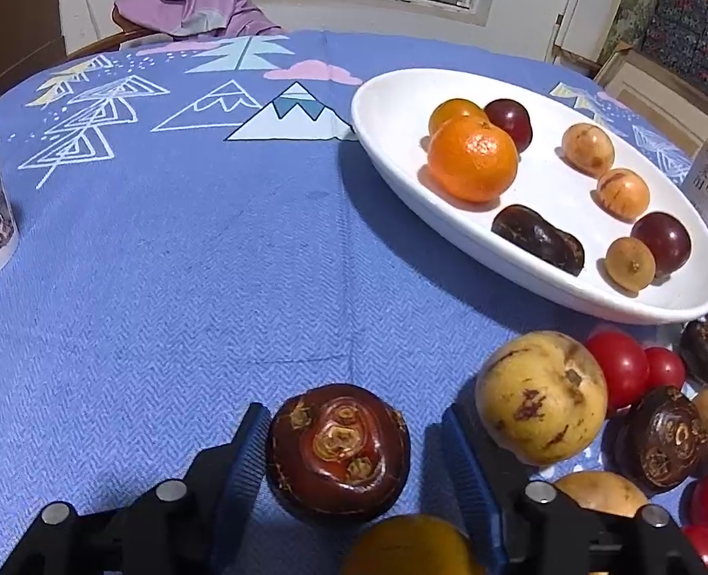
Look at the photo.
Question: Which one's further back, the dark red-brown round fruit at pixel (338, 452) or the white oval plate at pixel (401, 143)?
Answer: the white oval plate

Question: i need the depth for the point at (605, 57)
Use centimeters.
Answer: about 114.8 cm

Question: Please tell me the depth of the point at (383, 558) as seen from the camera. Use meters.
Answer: about 0.077 m

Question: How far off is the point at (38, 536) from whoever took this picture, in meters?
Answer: about 0.048 m

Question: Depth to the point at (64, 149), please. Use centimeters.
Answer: about 22.3 cm

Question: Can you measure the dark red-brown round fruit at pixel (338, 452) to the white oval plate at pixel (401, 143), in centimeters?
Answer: about 19.1 cm

